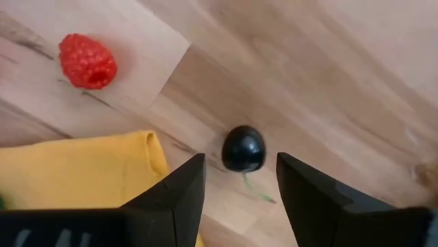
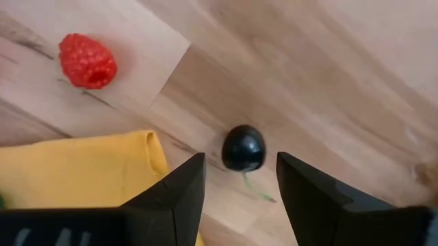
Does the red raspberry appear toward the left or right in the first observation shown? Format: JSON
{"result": "left"}
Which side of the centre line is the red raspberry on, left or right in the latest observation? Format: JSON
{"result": "left"}
